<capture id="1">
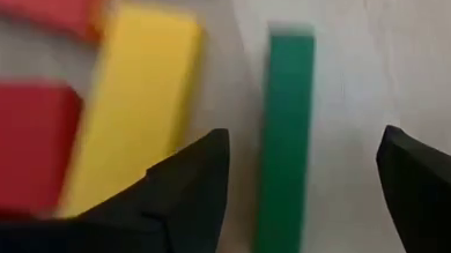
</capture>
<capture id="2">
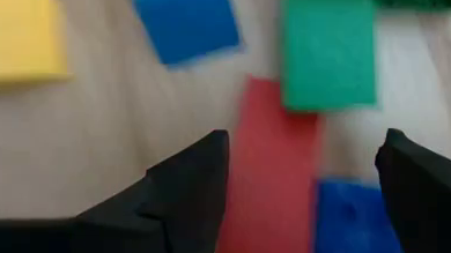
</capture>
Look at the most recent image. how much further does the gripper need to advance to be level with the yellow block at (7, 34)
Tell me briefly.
The yellow block at (7, 34): 27 mm.
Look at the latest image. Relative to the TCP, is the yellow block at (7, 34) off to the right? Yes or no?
no
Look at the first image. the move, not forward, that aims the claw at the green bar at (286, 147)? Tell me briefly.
6 mm left and 8 mm down.
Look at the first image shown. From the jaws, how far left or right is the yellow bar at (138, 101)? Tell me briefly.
Something like 54 mm left.
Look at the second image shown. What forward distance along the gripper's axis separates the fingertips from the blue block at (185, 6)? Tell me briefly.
31 mm more.
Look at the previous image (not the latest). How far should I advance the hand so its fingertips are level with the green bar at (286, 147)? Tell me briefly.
Close to 11 mm.
